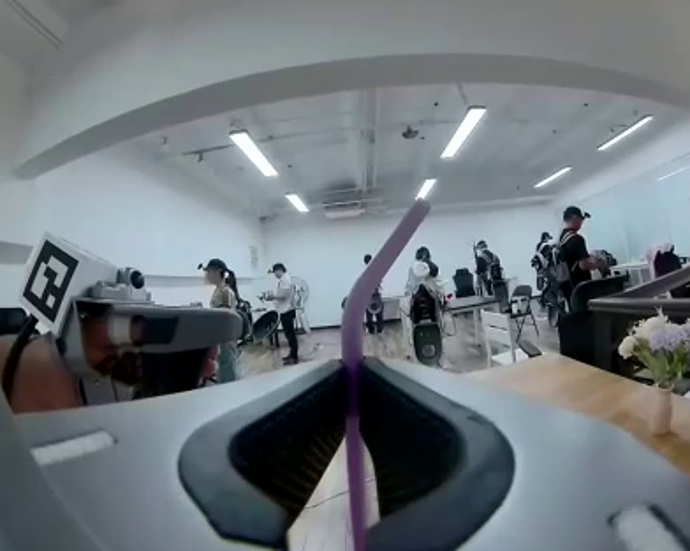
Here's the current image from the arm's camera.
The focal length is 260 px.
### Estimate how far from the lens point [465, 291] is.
6156 mm

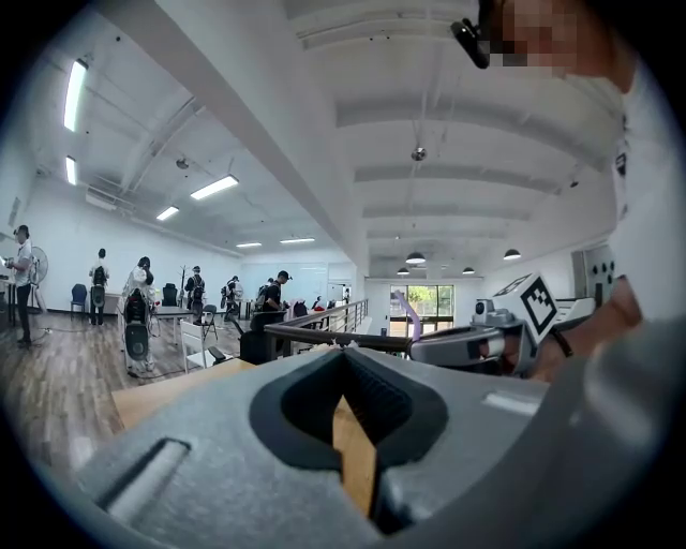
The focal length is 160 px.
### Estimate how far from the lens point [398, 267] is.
6385 mm

